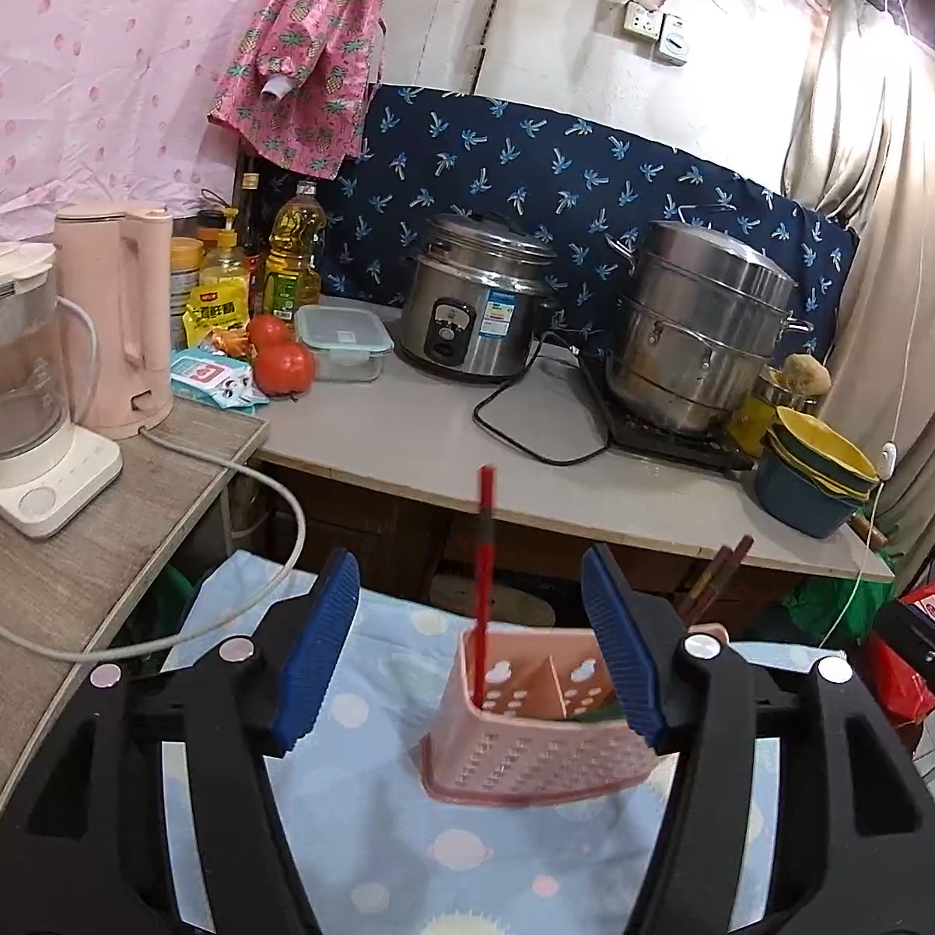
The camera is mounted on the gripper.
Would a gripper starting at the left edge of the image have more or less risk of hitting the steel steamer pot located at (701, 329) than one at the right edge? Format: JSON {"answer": "less"}
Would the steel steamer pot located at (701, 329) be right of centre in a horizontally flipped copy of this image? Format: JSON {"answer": "no"}
